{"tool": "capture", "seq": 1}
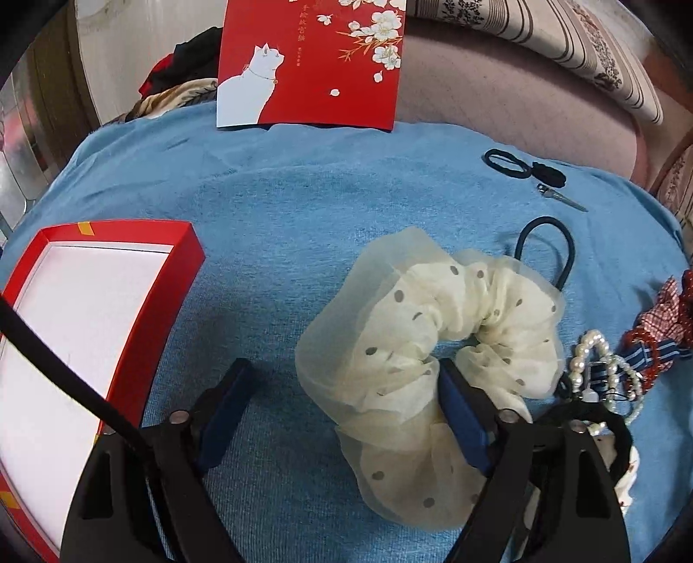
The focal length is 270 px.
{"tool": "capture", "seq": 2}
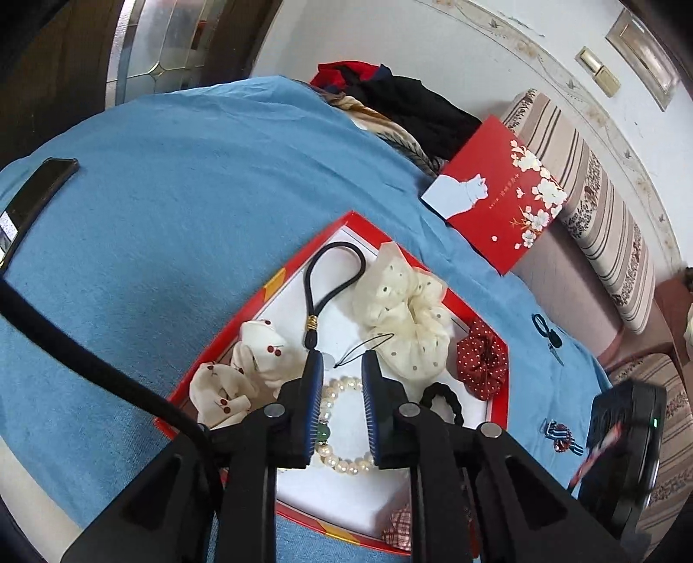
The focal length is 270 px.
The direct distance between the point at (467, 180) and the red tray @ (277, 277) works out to 16 inches.
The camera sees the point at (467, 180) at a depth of 17 inches.
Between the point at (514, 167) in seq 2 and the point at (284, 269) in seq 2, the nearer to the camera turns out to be the point at (284, 269) in seq 2.
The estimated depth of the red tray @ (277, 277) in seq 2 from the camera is 7 inches.
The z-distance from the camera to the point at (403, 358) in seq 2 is 8 inches.
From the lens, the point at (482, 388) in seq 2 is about 9 inches away.
